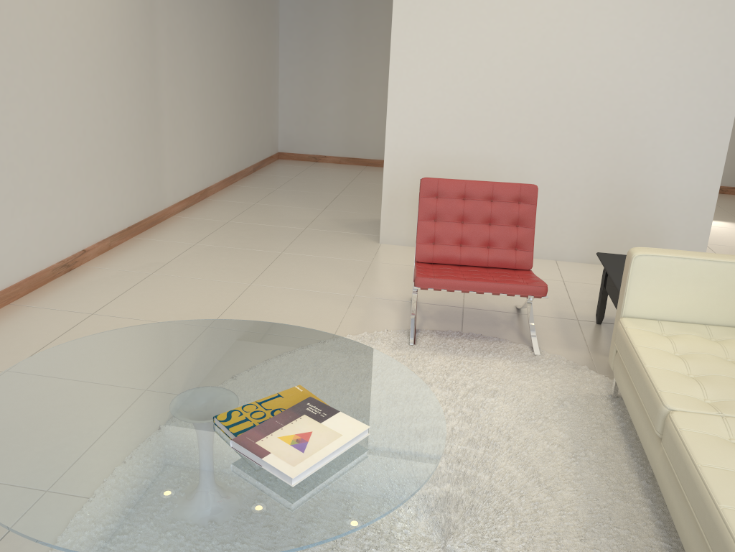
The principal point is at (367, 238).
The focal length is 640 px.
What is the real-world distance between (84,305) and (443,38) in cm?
306

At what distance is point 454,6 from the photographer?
4.62 metres

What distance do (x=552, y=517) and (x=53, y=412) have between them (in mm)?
1696

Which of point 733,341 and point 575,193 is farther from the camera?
point 575,193

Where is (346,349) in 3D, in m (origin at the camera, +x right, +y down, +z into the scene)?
(-0.08, 0.44, 2.49)

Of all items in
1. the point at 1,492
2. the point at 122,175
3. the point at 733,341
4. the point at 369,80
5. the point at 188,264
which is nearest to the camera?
the point at 1,492

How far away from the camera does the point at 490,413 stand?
2836 mm

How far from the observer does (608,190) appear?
189 inches

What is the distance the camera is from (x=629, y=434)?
2.73 metres

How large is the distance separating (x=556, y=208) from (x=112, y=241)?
3.38m

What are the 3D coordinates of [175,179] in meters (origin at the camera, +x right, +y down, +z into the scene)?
(-1.73, -0.53, 5.72)

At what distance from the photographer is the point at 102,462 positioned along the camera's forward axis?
1768 mm

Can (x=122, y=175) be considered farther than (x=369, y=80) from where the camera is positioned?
No

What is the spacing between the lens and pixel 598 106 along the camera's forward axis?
15.2 feet

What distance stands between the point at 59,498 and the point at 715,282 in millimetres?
2603

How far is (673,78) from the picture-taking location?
4510mm

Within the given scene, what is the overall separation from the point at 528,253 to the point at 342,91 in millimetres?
5189

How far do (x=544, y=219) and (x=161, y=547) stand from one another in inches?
158

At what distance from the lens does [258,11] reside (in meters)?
7.42

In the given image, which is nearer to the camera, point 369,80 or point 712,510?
point 712,510

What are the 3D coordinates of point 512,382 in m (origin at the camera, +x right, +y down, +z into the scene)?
(0.71, 0.70, 3.10)

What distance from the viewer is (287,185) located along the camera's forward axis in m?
7.15

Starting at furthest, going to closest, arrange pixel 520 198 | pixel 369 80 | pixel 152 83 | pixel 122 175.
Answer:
pixel 369 80 > pixel 152 83 > pixel 122 175 > pixel 520 198
